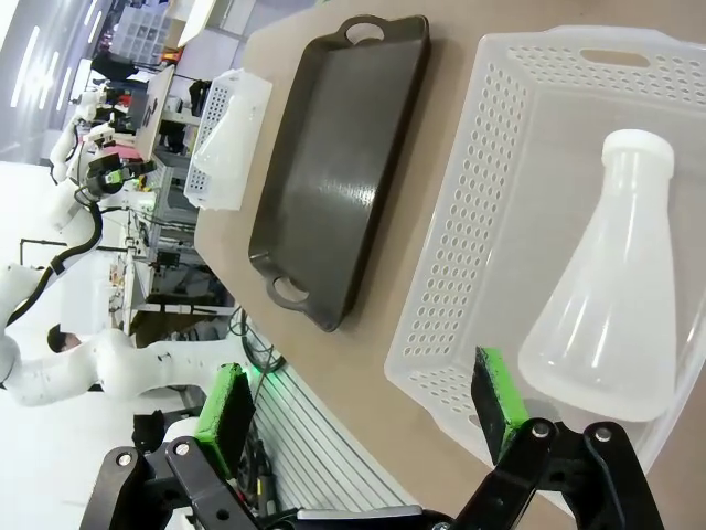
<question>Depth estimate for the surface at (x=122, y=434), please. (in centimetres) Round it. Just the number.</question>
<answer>284</answer>
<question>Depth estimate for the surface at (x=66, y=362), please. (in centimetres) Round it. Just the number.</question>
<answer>75</answer>
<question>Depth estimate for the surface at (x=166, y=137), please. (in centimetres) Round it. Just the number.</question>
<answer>379</answer>
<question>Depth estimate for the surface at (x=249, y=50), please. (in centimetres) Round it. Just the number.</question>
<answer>88</answer>
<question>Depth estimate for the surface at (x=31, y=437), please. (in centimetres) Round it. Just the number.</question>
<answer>226</answer>
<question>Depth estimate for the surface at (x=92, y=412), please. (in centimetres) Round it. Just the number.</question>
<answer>288</answer>
